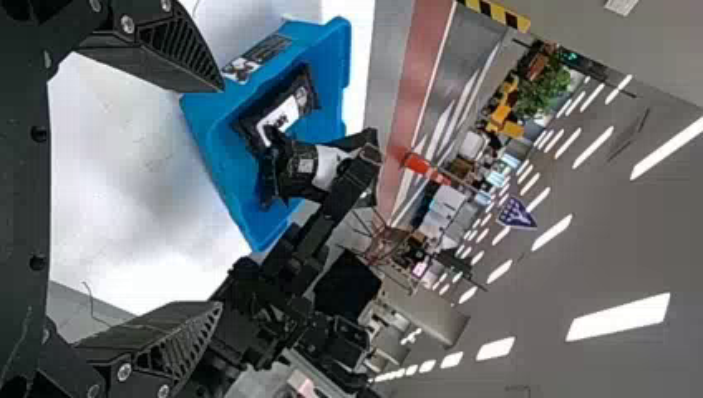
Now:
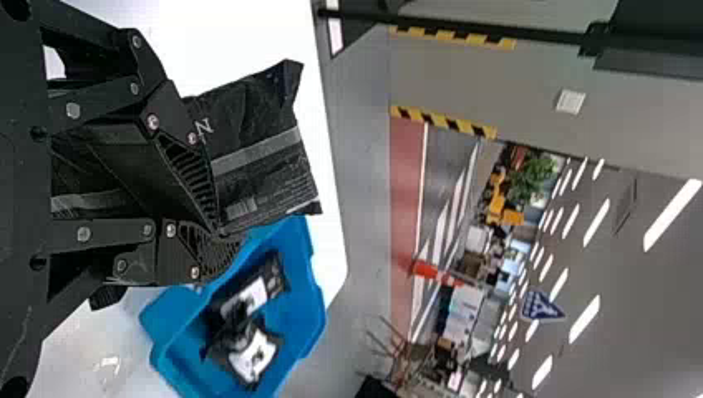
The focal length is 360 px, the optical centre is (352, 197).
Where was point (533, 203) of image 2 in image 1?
[536, 119]
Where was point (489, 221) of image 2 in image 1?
[489, 129]
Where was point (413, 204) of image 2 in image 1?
[419, 98]
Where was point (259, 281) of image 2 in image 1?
[291, 99]
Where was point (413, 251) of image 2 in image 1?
[410, 144]
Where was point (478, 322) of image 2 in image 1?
[453, 222]
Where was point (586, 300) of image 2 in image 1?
[558, 217]
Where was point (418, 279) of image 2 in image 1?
[408, 172]
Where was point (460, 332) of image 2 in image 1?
[434, 228]
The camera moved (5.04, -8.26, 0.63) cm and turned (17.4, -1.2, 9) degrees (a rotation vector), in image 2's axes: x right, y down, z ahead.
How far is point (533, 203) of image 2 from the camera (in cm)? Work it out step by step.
In image 1: (536, 119)
Lens distortion: small
Corrected for the turn = (536, 119) rotated by (-17.4, 1.2, -9) degrees = (534, 201)
Parallax in y = 201 - 203 = -2 px, too small to triangulate
Depth ≈ 1004.3 cm
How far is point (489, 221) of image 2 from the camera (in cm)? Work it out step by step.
In image 1: (489, 129)
Lens distortion: small
Corrected for the turn = (489, 129) rotated by (-17.4, 1.2, -9) degrees = (491, 218)
Parallax in y = 218 - 221 = -3 px, too small to triangulate
Depth ≈ 948.4 cm
